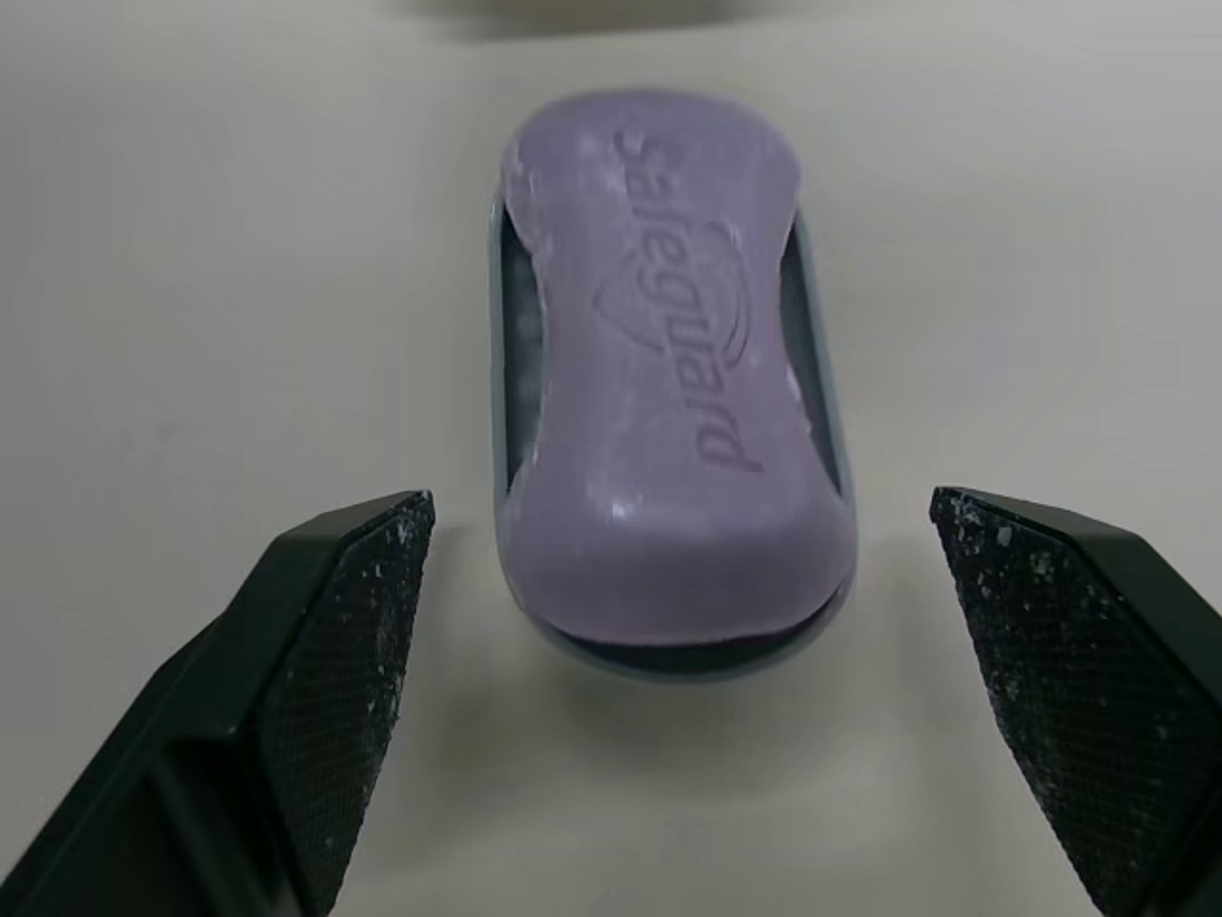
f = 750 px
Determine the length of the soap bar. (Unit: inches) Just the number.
3.6
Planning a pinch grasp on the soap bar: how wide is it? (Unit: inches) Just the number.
2.3
